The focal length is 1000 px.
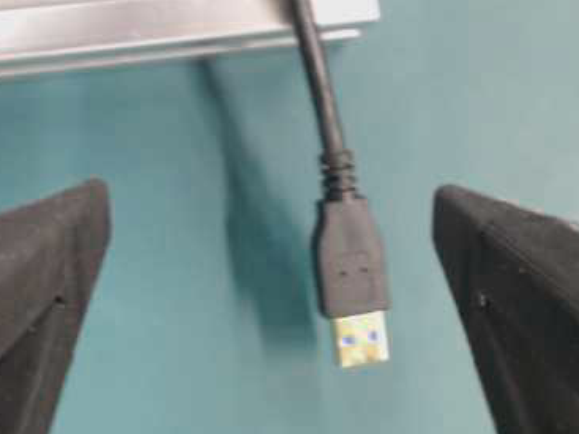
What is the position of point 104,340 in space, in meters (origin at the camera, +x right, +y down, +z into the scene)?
(-0.046, 0.030, 0.248)

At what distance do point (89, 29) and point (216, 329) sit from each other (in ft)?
0.268

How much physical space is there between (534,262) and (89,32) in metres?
0.135

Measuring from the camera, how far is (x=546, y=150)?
0.897 feet

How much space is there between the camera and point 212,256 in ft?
0.836

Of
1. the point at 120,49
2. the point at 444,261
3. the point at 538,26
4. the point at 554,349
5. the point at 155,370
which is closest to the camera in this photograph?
the point at 554,349

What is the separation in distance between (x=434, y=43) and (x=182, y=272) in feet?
0.297

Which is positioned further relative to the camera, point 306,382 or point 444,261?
point 306,382

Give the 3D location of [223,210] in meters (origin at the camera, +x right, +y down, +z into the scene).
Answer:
(-0.017, -0.002, 0.256)

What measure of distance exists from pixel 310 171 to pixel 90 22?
7.0 centimetres

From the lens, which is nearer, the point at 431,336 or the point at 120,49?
the point at 120,49

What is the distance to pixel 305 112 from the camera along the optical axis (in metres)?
0.261

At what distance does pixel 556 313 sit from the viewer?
113 mm

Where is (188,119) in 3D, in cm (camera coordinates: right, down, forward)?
(-2.6, -2.5, 25.4)

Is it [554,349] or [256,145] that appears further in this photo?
[256,145]

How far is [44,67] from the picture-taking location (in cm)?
23.6

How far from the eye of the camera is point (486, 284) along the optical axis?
5.50 inches

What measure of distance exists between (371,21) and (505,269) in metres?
0.121

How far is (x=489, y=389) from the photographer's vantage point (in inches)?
5.63

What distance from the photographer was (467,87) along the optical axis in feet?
0.884

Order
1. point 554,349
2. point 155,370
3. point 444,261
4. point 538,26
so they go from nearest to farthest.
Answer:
point 554,349, point 444,261, point 155,370, point 538,26

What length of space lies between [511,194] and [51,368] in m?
0.164

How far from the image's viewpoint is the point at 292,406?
0.845 feet
